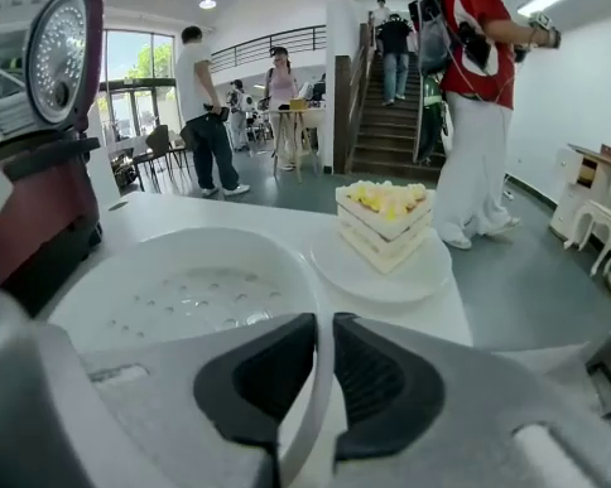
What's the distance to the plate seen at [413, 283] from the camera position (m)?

0.17

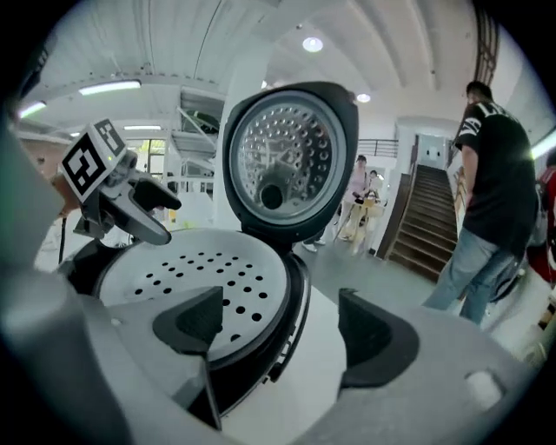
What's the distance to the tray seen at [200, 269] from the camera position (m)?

0.15

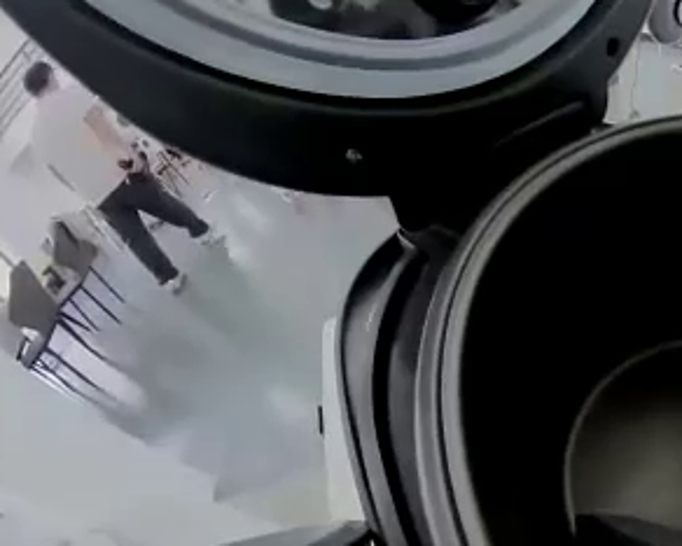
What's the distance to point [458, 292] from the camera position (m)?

0.11

